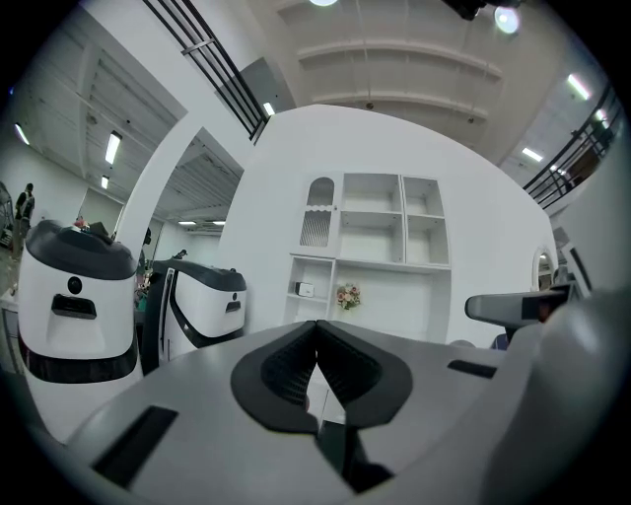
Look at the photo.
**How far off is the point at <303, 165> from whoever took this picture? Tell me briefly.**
4.6 feet from the camera.

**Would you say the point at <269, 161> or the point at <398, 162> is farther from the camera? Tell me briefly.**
The point at <269, 161> is more distant.

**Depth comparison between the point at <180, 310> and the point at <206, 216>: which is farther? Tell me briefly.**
The point at <206, 216> is deeper.

